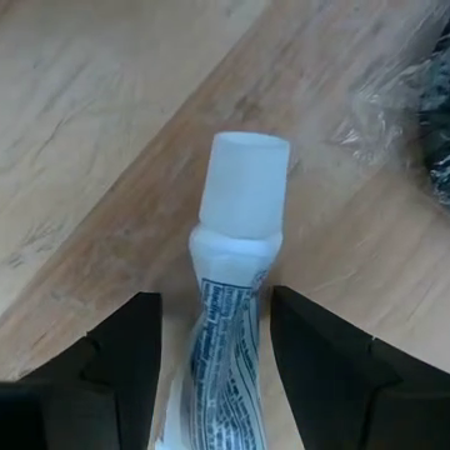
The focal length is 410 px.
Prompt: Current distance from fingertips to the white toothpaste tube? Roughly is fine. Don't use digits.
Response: three centimetres

